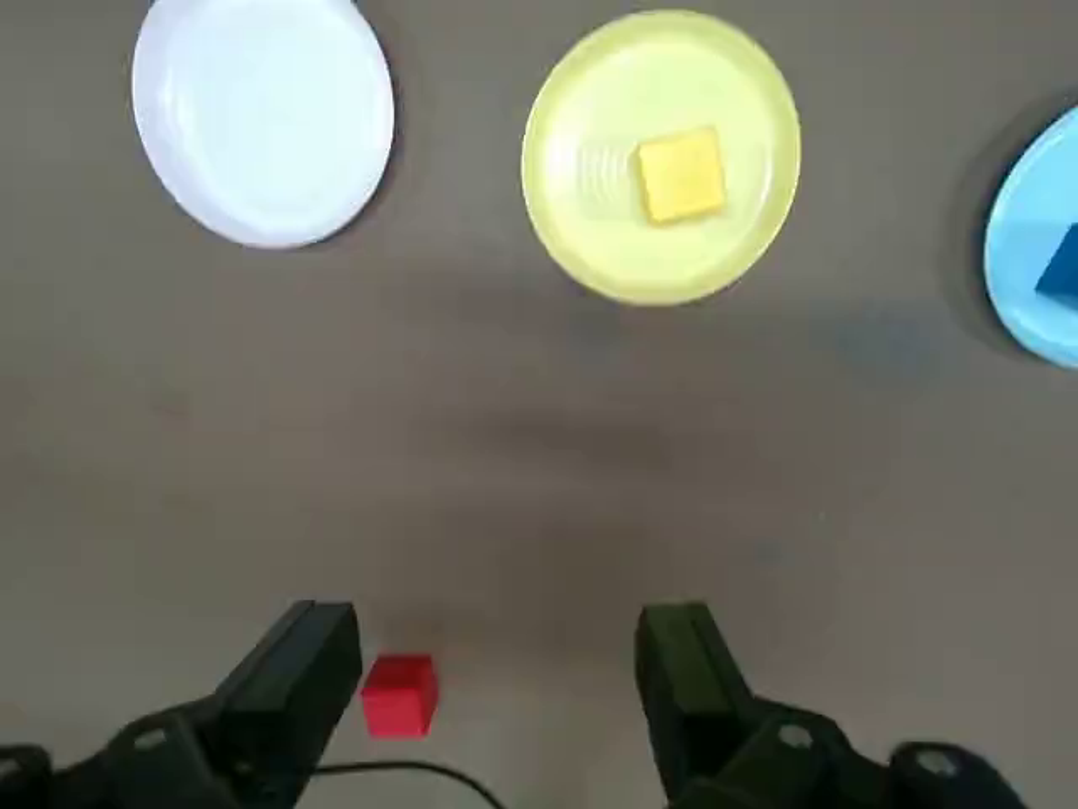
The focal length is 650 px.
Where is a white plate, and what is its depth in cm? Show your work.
Pixel: (263, 115)
Opposite edges: (137, 124), (394, 124)
Span in the image = 394 - 137 = 257 px
Physical span ≈ 18.4 cm
Distance = focal length · physical span / span in the image = 650 · 18.4 / 257 = 46.5 cm
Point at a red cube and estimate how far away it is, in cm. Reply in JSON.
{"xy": [400, 695], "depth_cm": 53.1}
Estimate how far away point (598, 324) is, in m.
0.48
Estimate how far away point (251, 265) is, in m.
0.49
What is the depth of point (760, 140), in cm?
43.2
